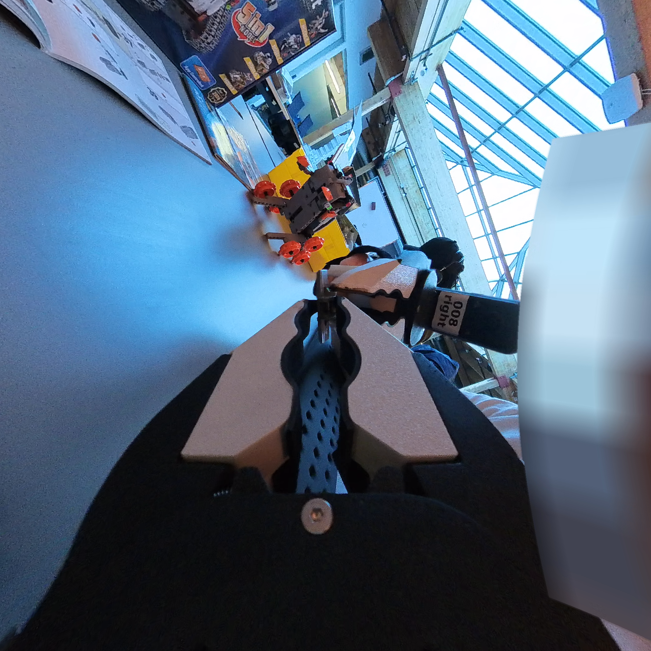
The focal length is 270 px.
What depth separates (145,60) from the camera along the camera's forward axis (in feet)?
0.922

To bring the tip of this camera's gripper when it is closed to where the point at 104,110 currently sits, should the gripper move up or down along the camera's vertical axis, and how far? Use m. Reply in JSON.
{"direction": "up", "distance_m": 0.136}

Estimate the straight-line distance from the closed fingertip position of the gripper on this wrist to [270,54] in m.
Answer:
0.464

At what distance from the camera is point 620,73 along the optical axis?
185.1 cm

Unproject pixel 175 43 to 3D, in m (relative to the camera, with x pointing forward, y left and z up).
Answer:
(0.336, 0.185, 0.347)

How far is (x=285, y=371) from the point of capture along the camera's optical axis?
90 mm

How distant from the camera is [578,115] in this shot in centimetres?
472.6

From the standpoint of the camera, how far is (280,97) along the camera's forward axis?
106.68 inches

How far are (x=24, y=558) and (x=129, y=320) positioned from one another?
0.313 ft

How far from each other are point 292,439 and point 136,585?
38 mm

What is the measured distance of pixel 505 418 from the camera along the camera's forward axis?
0.344 meters

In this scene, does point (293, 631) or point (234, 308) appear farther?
point (234, 308)

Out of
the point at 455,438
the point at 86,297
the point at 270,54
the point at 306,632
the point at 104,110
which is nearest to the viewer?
the point at 306,632

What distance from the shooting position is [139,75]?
0.255 meters

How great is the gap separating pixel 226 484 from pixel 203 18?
49.3 centimetres

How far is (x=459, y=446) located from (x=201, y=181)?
338mm

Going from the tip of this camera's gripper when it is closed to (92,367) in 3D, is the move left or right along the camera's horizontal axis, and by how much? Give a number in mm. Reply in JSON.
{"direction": "left", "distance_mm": 98}

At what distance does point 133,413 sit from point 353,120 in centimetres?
165.4

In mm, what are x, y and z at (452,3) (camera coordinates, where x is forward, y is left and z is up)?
(4153, -1931, 4900)

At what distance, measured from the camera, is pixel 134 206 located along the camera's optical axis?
0.589 ft

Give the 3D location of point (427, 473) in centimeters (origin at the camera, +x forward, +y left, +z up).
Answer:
(6.0, -2.2, -3.3)

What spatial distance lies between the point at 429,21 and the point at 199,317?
6.578 m

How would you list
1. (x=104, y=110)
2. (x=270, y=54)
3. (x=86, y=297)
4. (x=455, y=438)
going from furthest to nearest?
(x=270, y=54) > (x=104, y=110) > (x=86, y=297) > (x=455, y=438)

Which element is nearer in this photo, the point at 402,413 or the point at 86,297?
the point at 402,413

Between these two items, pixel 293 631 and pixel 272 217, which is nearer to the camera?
pixel 293 631

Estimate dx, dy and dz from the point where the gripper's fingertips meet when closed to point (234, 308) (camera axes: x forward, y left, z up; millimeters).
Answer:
(96, 83, 2)

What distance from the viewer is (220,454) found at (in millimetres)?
64
